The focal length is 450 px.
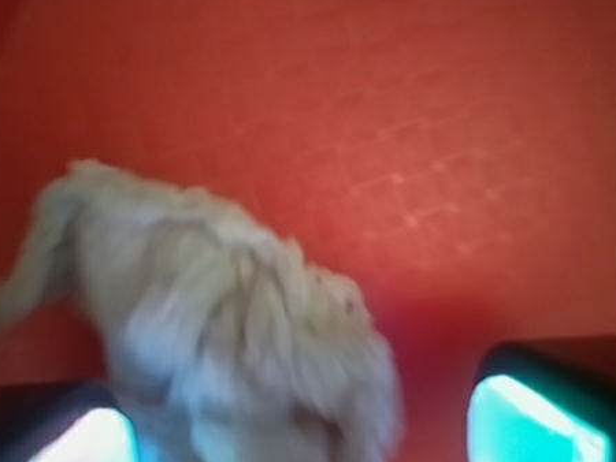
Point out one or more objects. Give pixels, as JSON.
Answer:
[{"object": "paper", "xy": [234, 332]}]

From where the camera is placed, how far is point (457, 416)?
3.64 inches

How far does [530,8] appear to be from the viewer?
0.10 meters

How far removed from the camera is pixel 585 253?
0.10m

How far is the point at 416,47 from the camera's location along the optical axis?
3.65 inches

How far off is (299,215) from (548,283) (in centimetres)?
5.5

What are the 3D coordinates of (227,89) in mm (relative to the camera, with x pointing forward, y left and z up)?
(89, 16, 28)

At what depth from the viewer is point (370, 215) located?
0.300 ft

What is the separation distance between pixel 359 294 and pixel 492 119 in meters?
0.05

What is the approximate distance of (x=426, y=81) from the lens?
0.09m

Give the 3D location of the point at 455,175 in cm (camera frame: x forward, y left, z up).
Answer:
(9.3, -3.0, 1.1)

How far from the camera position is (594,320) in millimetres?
96

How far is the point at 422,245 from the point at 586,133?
45 mm

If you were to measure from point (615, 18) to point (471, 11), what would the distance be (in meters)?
0.04

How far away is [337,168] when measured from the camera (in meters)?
0.09
